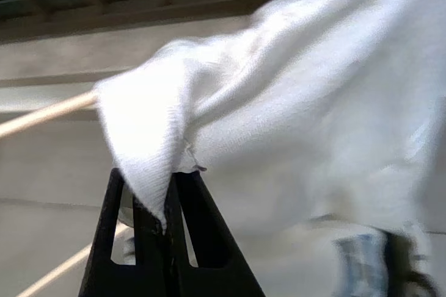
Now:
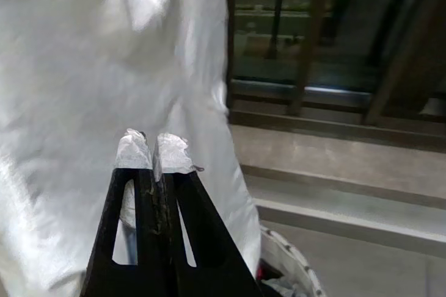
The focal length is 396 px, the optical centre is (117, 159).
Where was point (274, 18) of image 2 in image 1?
out of view
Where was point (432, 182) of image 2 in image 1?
out of view
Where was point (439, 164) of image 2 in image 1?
out of view
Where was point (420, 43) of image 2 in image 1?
out of view
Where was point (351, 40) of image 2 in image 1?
out of view
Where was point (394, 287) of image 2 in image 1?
out of view
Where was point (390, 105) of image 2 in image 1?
out of view
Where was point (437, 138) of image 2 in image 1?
out of view
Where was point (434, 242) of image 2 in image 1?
out of view
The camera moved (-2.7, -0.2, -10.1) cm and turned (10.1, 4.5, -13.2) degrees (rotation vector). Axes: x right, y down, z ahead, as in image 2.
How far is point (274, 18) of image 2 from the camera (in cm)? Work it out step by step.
In image 1: out of view, so can't triangulate
Depth by eye ≈ 64.5 cm
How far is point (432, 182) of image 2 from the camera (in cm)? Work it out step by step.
In image 1: out of view, so can't triangulate
Depth by eye ≈ 68.9 cm
